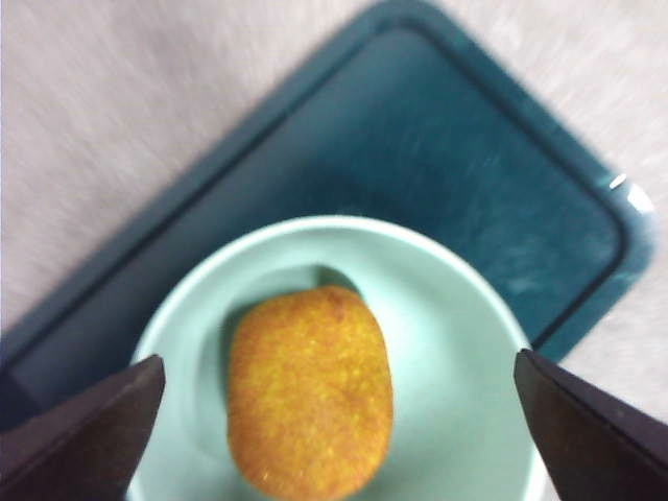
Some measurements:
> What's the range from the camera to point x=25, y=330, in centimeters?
Roughly 19.5 cm.
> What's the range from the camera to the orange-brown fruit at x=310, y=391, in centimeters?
Roughly 14.7 cm.
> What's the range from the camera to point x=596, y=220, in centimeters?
Roughly 20.5 cm.
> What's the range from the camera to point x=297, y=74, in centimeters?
Roughly 21.0 cm.
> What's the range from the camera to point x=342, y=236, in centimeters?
Roughly 15.8 cm.
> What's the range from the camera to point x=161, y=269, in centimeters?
Roughly 20.1 cm.
